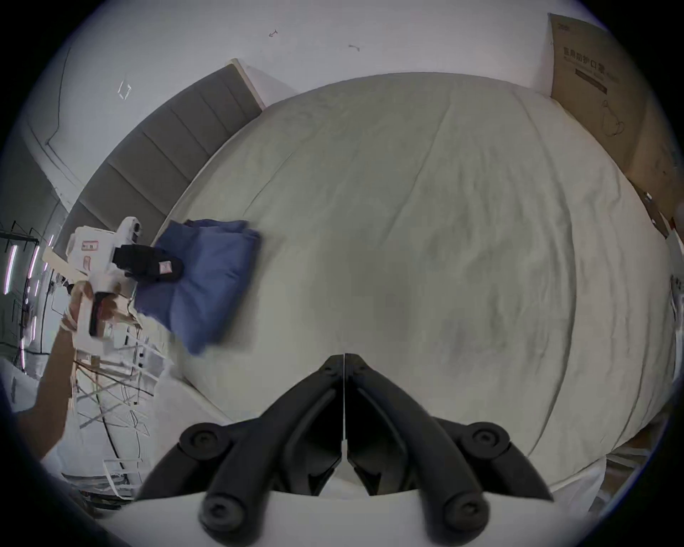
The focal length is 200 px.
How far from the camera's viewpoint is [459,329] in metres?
0.153

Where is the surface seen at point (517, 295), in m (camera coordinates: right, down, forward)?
(0.167, 0.020, 0.144)

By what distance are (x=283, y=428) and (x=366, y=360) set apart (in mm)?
129

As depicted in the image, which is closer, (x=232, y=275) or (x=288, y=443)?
(x=288, y=443)

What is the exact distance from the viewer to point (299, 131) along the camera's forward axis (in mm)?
434

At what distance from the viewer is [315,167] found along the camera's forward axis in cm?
31.8

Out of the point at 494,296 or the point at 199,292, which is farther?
the point at 199,292

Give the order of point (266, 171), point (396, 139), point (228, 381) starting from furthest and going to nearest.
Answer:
1. point (266, 171)
2. point (396, 139)
3. point (228, 381)

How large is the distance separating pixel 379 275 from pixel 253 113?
3.693 feet

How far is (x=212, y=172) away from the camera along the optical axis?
1.730 ft

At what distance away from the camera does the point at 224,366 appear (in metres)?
0.209

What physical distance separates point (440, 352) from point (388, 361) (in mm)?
46

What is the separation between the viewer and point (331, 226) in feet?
0.807

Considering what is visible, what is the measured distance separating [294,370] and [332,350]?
4.5 cm

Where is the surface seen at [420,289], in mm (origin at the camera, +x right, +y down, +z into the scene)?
(73, 15, 180)

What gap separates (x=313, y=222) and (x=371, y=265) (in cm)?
10.3

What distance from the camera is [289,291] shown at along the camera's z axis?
224mm

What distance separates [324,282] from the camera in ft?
0.706

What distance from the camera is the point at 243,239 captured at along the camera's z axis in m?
0.261

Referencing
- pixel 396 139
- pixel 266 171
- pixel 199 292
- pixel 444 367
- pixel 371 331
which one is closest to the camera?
pixel 444 367

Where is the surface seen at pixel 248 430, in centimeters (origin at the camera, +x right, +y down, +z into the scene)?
(-3.1, 5.1, 4.8)

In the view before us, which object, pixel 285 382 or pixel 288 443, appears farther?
pixel 285 382

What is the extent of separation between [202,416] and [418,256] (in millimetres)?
337
